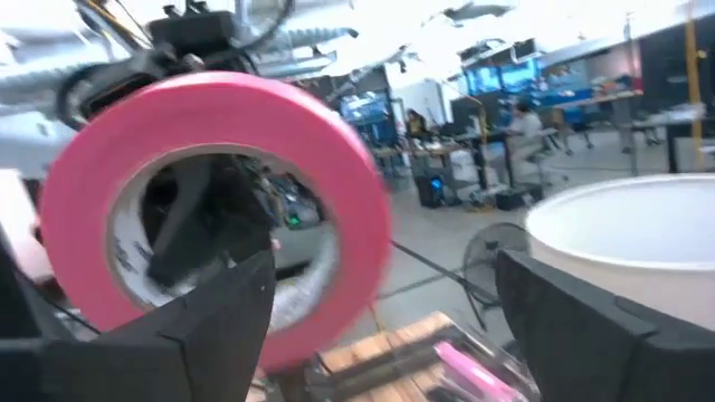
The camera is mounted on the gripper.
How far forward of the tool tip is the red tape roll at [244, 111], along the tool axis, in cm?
2.0 cm
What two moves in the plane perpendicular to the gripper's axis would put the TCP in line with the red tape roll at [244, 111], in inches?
left by 1.8 in, up by 1.7 in
